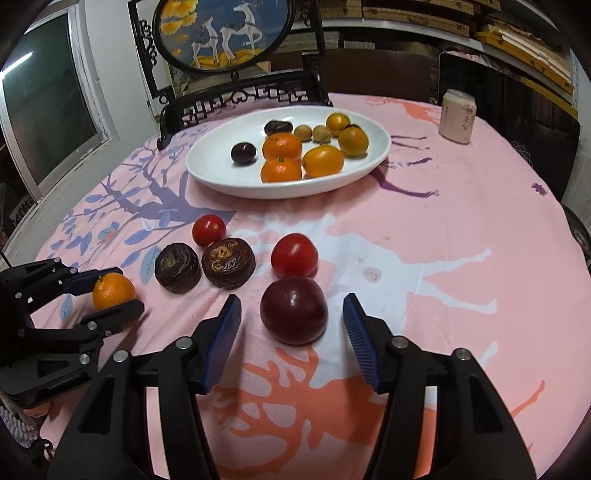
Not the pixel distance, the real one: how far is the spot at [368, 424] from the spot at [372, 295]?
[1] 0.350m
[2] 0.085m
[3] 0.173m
2
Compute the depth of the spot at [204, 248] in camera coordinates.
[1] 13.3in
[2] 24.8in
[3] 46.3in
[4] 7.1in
4
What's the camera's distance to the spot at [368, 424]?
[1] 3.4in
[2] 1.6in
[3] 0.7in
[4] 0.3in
1
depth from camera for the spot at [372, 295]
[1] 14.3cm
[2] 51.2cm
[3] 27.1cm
1
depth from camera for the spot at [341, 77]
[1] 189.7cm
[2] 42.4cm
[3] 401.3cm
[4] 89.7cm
4
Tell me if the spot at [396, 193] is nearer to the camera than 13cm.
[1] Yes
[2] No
2
